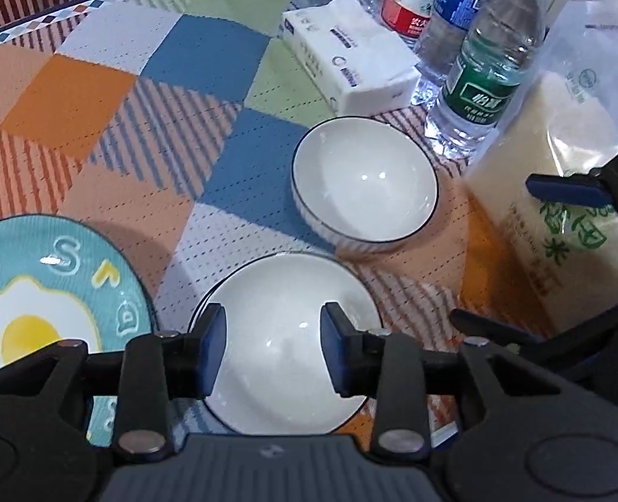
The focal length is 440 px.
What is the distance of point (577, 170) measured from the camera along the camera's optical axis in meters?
0.28

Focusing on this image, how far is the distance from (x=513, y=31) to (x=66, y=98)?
0.43 meters

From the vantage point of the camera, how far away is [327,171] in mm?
369

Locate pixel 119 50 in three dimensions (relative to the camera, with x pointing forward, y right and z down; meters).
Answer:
(0.433, -0.212, -0.226)

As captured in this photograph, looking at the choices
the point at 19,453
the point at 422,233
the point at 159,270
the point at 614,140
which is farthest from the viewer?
the point at 422,233

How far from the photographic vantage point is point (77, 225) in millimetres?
292

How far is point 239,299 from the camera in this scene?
28.6cm

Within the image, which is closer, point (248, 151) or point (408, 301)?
point (408, 301)

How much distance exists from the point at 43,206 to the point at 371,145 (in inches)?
11.60

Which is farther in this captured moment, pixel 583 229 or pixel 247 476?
pixel 583 229

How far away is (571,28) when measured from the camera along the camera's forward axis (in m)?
0.27

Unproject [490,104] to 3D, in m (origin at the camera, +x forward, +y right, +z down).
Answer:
(0.356, 0.164, -0.126)

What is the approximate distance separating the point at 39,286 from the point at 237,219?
173 mm

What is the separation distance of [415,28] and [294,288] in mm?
315

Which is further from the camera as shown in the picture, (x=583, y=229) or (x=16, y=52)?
(x=16, y=52)

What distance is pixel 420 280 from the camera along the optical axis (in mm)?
373

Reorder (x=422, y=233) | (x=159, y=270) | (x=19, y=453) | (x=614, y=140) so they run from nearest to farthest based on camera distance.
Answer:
(x=19, y=453)
(x=614, y=140)
(x=159, y=270)
(x=422, y=233)

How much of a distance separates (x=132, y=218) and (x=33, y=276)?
0.10m

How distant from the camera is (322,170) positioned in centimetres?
36.3

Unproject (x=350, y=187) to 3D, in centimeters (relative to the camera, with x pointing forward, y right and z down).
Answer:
(38.0, 3.6, -5.5)

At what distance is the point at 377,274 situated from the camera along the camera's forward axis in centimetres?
36.9

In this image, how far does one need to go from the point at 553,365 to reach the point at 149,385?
0.17 metres

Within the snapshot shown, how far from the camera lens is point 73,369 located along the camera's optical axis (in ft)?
0.27
